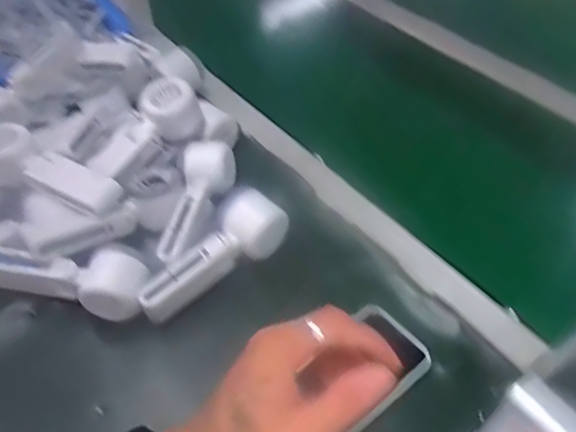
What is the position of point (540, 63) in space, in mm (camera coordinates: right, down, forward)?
(538, -325, 1198)

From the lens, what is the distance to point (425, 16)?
3.786ft

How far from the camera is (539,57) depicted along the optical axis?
1187mm

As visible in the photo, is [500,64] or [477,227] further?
[500,64]

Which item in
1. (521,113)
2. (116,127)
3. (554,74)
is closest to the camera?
(116,127)

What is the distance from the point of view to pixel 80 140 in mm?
572

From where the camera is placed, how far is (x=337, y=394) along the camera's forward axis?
31.6 centimetres

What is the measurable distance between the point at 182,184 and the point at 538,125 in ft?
1.544

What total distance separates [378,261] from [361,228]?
41 mm

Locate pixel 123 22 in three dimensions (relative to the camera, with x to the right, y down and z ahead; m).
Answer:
(-0.240, -0.282, 0.784)

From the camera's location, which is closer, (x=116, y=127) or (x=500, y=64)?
(x=116, y=127)

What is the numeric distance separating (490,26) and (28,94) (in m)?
0.951

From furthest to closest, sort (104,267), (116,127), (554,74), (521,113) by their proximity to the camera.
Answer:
(554,74)
(521,113)
(116,127)
(104,267)

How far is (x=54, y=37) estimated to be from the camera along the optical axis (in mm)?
559

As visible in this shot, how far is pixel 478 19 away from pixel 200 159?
0.842 metres

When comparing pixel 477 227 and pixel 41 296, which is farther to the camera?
pixel 477 227

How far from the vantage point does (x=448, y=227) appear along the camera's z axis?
2.410ft

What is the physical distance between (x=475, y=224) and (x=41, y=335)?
549 mm

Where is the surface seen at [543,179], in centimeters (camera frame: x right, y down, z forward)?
(33.7, -4.8, 74.3)

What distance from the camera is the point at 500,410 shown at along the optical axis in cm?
36.1

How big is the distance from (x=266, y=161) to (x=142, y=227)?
191 mm

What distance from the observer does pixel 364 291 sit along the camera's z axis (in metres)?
0.525

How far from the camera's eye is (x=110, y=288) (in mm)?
482
